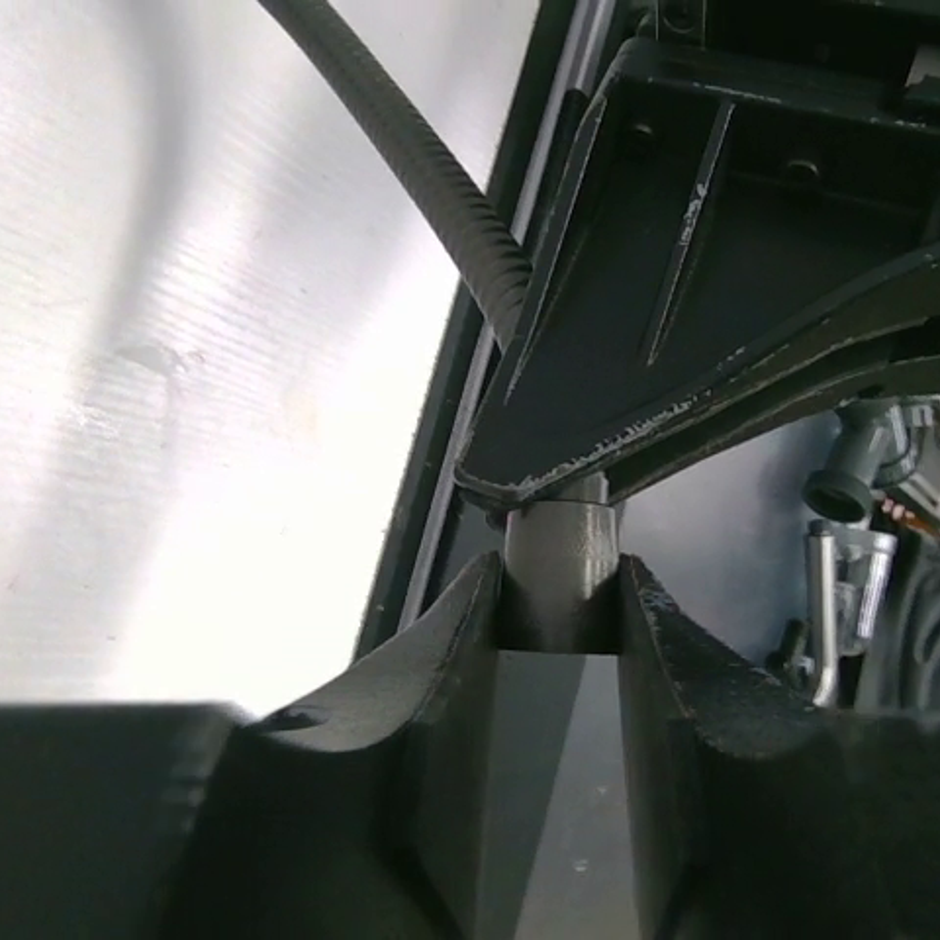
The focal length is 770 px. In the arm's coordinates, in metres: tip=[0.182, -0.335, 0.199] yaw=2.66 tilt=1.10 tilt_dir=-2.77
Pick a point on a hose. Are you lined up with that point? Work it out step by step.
Hose: pixel (461, 216)
Spot straight below the gripper: (146, 483)
Gap right in the picture ≈ 0.002 m
Gap up in the picture ≈ 0.070 m
Picture right, in the arm's axes = (cos(yaw), sin(yaw)) = (cos(2.66), sin(2.66)) = (-0.886, 0.463)
Picture up, in the arm's axes = (-sin(yaw), cos(yaw)) = (-0.463, -0.886)
Move = gap right × picture right + gap up × picture up = 0.002 × (-0.886, 0.463) + 0.070 × (-0.463, -0.886) = (-0.034, -0.061) m
Target = tip + move = (0.182, -0.335) + (-0.034, -0.061) = (0.148, -0.396) m
Distance to move = √((-0.034)² + (-0.061)²) = 0.070 m
Lined up (within 0.02 m)? 0.070 ≥ 0.02, so no
